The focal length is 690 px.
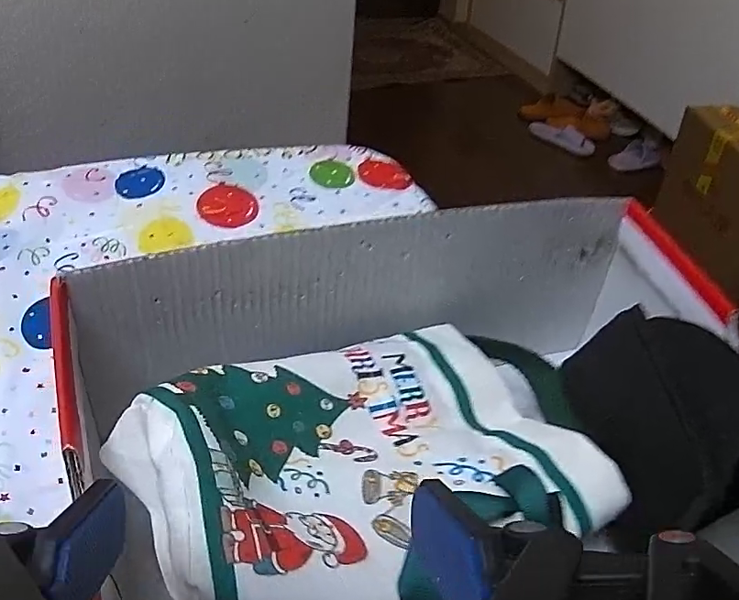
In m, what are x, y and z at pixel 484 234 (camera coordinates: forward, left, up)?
(0.315, -0.054, 0.030)

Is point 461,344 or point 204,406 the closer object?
point 204,406

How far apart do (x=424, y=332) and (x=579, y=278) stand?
0.334 feet

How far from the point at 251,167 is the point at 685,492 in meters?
0.398

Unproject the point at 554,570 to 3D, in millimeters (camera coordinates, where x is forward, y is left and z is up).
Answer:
(88, -27, -37)

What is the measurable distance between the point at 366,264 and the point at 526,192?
175.7cm

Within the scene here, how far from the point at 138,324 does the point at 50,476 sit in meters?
0.094

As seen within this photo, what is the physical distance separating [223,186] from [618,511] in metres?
0.361

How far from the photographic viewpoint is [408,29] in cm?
284.9

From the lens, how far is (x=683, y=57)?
1851 mm

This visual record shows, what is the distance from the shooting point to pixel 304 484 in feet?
0.728

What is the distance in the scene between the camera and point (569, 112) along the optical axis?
231.1 cm

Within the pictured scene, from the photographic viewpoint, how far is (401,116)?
7.304ft

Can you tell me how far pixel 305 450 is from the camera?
0.237 metres

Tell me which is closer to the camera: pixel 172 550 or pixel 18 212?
pixel 172 550

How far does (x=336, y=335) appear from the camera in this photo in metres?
0.320

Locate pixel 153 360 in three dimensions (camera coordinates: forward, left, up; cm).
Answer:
(28.7, 9.3, -2.6)

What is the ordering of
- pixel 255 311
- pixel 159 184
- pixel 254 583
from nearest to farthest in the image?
pixel 254 583 < pixel 255 311 < pixel 159 184

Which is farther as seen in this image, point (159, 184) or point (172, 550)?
point (159, 184)

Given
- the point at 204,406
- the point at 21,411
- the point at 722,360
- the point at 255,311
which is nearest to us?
the point at 204,406

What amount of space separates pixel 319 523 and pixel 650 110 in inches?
85.76

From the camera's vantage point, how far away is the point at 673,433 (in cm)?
22.4

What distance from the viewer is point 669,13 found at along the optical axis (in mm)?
1852
